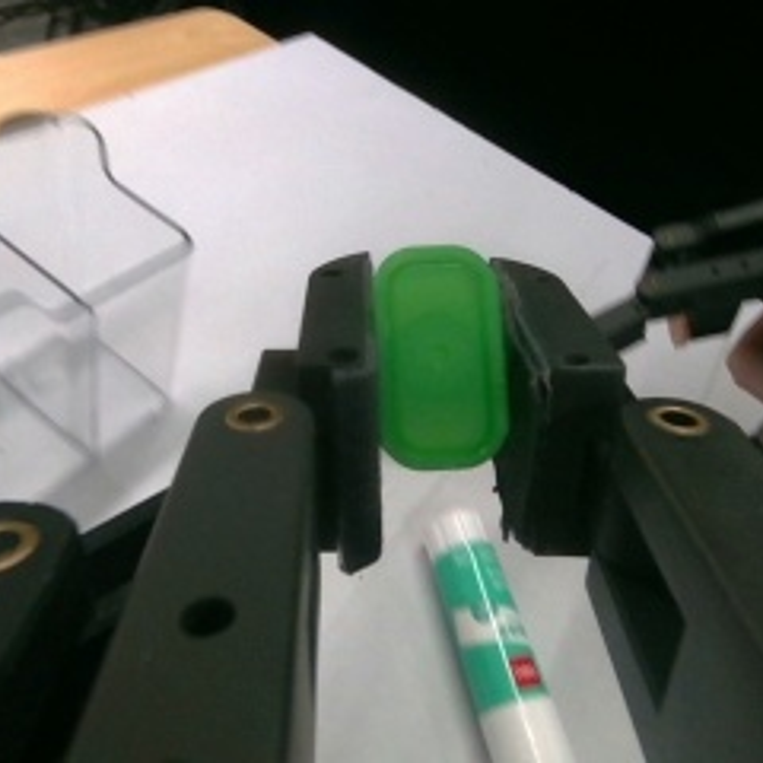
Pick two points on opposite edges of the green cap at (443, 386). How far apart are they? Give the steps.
Real span ~ 3.0 cm
Edge pixels: (436, 245), (448, 467)
Span in pixels = sqrt((448 - 436)**2 + (467 - 245)**2) = 222 px
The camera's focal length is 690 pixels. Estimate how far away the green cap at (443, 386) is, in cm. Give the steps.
Distance = focal length * real span / span in pixels = 690 * 3.0 / 222 = 9.3 cm
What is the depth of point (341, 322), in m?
0.09
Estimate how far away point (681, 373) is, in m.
0.41
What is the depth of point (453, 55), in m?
1.00
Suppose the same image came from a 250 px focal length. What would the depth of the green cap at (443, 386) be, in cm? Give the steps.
Distance = focal length * real span / span in pixels = 250 * 3.0 / 222 = 3.4 cm
